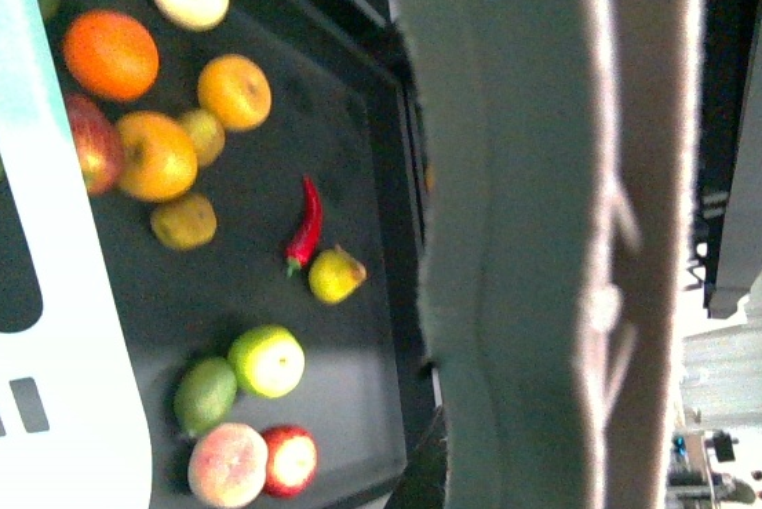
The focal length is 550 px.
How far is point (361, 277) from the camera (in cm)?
76.9
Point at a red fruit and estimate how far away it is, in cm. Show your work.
Position in the image: (292, 454)
Endpoints: (289, 425), (291, 495)
Apparent size = sqrt((291 - 289)^2 + (495 - 425)^2) = 70 px
Physical size: about 7.5 cm
Distance from the camera = focal length * physical size / apparent size = 550 * 7.5 / 70 = 58.9 cm
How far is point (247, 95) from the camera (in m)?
0.618
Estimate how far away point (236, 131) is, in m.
0.678
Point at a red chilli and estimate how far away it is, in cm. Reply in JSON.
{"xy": [299, 253], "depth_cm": 71.8}
